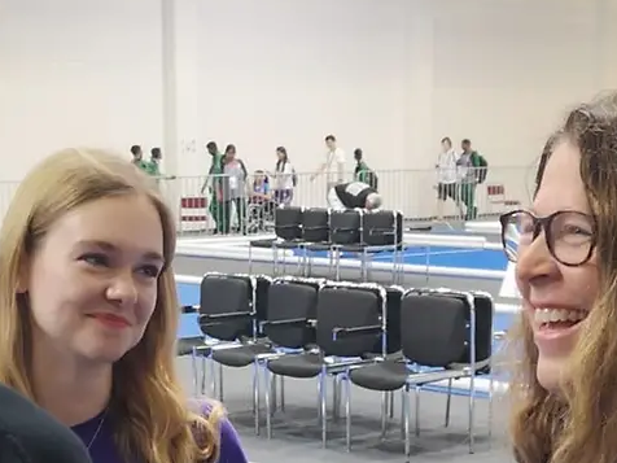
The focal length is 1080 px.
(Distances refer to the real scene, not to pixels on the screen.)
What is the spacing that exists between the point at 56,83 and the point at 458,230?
7491 millimetres

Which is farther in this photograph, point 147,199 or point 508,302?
point 508,302

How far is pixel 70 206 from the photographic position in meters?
2.02

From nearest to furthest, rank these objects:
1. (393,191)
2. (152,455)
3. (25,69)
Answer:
1. (152,455)
2. (25,69)
3. (393,191)

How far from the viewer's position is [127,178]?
6.80 ft

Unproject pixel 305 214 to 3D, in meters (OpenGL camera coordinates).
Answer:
(-0.05, 0.20, -12.51)

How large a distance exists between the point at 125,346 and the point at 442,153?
1971cm

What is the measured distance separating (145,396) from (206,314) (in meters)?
5.32

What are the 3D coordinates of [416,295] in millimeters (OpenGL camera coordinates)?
(646, -381, -6606)

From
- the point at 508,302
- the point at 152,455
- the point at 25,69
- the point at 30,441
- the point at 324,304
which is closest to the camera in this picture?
the point at 30,441

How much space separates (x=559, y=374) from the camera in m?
1.53

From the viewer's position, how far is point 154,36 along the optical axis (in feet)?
63.6

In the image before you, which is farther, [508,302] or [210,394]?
[508,302]

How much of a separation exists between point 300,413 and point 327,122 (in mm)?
14896

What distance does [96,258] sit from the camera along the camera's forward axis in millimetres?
1996

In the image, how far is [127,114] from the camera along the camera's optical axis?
63.1 feet

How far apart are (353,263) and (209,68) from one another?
24.8 ft

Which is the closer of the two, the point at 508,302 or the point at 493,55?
the point at 508,302

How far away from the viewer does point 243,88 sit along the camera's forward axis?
20256 millimetres

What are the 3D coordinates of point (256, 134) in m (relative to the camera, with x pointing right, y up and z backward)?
(-1.01, 1.85, -20.49)

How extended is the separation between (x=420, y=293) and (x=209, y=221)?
1244 centimetres

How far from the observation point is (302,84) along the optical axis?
2108 centimetres

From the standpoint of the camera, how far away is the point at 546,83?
24.5 m
